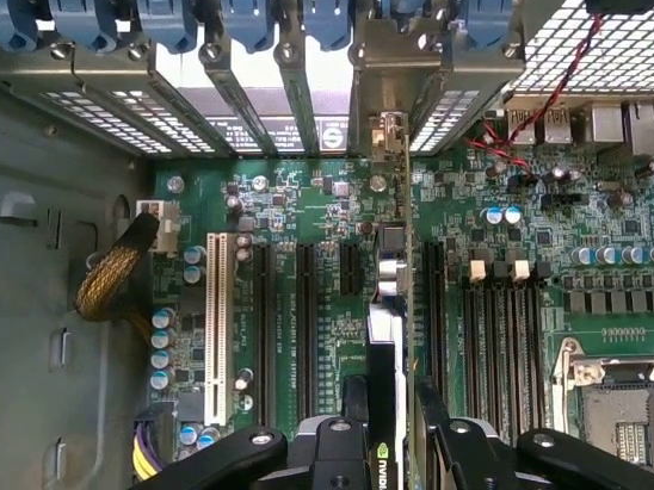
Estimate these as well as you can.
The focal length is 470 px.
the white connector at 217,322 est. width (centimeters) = 1.3
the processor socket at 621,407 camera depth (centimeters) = 22.5
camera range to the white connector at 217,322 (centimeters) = 21.7
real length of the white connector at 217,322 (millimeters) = 86
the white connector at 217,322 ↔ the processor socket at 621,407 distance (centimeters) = 19.8
